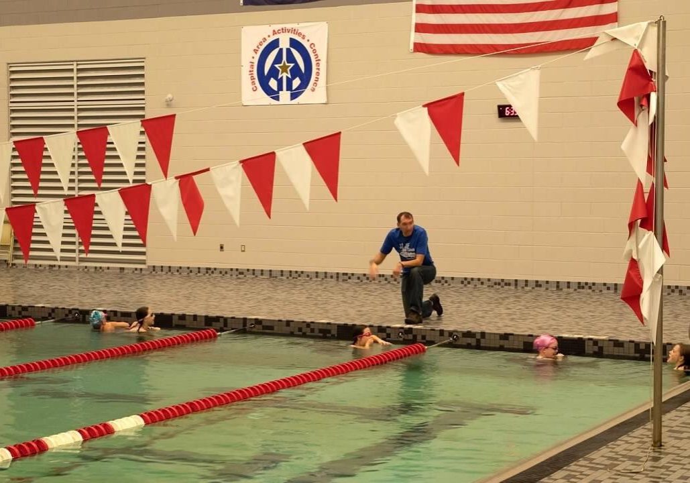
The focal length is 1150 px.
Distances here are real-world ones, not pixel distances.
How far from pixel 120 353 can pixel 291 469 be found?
441cm

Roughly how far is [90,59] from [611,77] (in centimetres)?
718

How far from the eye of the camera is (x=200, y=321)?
36.3 feet

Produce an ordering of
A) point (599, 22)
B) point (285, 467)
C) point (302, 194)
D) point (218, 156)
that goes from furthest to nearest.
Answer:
1. point (218, 156)
2. point (599, 22)
3. point (302, 194)
4. point (285, 467)

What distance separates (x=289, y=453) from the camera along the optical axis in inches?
236

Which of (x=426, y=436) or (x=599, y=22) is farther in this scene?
(x=599, y=22)

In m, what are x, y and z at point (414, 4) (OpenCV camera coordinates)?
(0.84, -2.85, 13.79)

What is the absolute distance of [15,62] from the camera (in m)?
16.3

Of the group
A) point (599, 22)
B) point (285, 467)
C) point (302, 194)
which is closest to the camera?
point (285, 467)

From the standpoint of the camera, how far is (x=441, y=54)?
13.7m

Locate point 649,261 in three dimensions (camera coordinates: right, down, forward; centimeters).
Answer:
(151, 10, 571)

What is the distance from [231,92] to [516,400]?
8400 millimetres

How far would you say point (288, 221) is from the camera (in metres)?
14.7

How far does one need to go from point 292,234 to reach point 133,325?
4.17m

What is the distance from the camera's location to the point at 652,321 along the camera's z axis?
5.72 metres

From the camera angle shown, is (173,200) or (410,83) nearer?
(173,200)

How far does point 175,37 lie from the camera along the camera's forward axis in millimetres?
15203

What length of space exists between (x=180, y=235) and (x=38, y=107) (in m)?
2.92

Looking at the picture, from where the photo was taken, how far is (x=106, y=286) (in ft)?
45.8

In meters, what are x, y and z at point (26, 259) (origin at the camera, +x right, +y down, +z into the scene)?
(-2.49, 0.14, 8.97)

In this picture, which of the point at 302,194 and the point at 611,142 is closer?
the point at 302,194

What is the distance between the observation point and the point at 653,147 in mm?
5867

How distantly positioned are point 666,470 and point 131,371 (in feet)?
15.8
